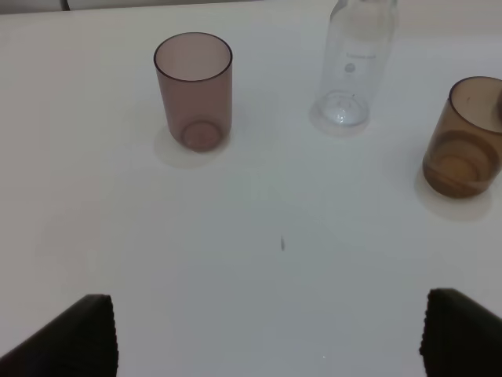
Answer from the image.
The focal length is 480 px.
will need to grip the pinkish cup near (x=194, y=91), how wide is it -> 6.3 cm
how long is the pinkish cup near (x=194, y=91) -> About 10.9 cm.
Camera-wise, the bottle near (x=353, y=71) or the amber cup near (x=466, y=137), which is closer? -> The amber cup is nearer the lens.
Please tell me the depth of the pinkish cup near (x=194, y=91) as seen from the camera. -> Somewhere near 40.2 cm.
